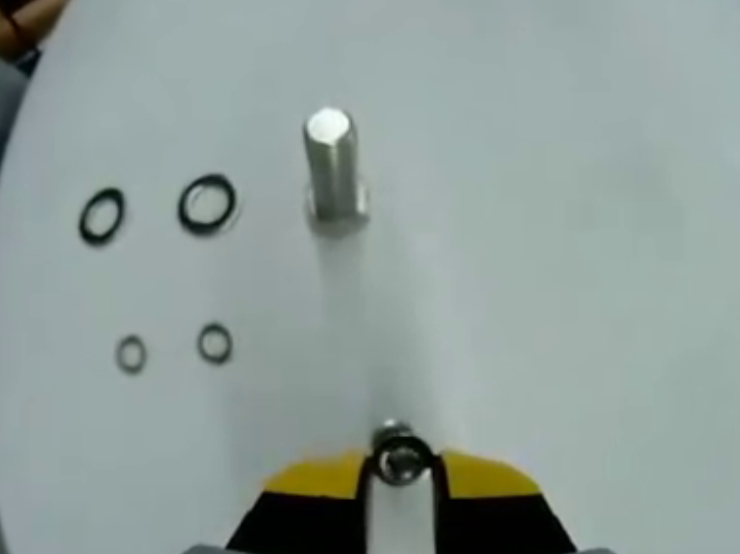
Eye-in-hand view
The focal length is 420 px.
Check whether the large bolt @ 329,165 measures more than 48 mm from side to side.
No.
